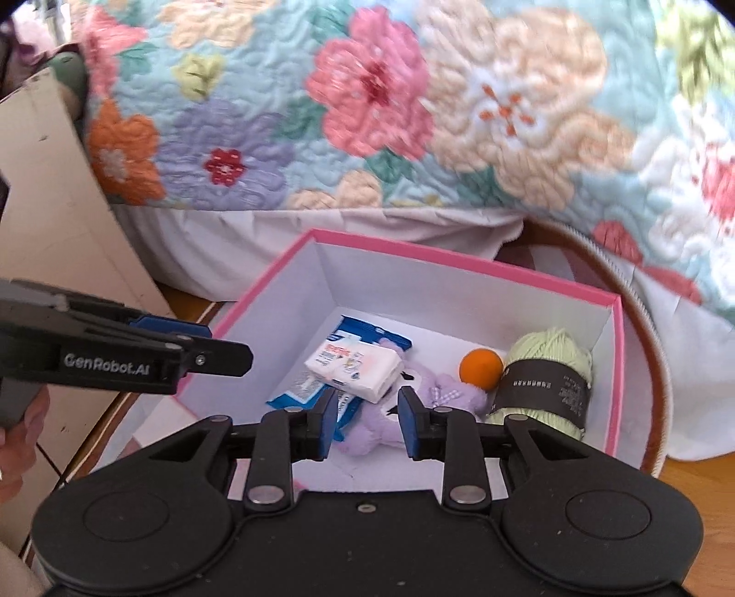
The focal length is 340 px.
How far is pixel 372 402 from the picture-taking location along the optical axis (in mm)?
274

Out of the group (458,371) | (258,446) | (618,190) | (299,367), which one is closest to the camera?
(258,446)

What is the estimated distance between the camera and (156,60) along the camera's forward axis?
0.750 ft

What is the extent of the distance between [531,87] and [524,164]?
0.06 meters

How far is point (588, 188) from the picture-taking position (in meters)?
0.17

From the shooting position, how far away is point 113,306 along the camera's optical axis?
0.16 metres

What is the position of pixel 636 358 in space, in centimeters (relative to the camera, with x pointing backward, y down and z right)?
(-21.7, 3.3, 22.3)

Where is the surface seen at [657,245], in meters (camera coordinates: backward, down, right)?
(-0.160, -0.048, 0.191)

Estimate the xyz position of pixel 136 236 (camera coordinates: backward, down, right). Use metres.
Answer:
(-0.409, -0.120, -0.339)

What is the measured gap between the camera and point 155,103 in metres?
0.26

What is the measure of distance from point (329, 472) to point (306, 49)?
402 mm

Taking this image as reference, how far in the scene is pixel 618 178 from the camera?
15.2cm

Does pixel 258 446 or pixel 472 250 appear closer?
pixel 258 446

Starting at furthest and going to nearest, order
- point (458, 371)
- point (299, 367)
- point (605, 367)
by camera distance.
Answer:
1. point (299, 367)
2. point (458, 371)
3. point (605, 367)

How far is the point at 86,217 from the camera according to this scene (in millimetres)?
267

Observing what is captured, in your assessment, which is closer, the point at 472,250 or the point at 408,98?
the point at 408,98

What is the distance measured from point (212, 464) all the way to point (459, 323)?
0.28m

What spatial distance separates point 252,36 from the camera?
0.810 feet

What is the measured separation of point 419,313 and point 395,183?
132 millimetres

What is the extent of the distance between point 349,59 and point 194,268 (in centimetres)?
31.7

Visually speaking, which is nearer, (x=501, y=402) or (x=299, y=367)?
(x=501, y=402)

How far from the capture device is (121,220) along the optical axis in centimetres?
39.5

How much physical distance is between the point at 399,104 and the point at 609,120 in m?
0.17
